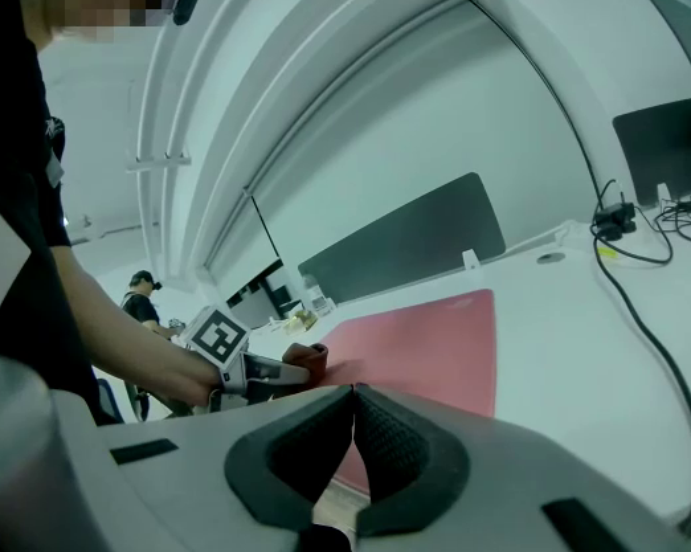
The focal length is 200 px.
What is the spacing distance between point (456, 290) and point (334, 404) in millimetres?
455

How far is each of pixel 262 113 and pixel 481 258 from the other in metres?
1.257

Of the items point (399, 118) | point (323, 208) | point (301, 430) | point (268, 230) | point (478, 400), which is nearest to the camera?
point (301, 430)

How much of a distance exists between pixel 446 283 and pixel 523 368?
0.381 meters

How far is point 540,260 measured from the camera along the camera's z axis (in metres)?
0.343

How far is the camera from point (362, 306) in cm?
71.5

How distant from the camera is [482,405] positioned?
0.149 m

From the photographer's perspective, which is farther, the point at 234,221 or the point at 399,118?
the point at 234,221

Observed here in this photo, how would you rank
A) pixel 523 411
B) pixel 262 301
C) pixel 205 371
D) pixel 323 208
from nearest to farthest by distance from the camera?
pixel 523 411 → pixel 205 371 → pixel 323 208 → pixel 262 301

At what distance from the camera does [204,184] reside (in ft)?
4.627

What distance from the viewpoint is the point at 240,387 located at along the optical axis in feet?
0.731

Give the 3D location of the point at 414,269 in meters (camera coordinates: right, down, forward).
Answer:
(0.225, -0.022, 0.629)

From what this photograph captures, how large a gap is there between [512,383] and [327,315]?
72.6 centimetres

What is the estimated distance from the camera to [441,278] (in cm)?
57.7

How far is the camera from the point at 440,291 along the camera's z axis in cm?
49.0

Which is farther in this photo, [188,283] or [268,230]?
[188,283]

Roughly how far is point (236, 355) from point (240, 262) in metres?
1.951

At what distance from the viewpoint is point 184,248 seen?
7.149ft

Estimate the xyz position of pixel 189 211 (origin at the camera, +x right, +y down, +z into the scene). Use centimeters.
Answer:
(-148.0, -62.4, 161.3)

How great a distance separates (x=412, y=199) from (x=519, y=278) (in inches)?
23.74

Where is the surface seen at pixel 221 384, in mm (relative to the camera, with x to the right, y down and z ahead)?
(-161, 138, 218)

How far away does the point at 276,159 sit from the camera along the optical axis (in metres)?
1.213

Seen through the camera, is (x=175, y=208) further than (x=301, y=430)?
Yes
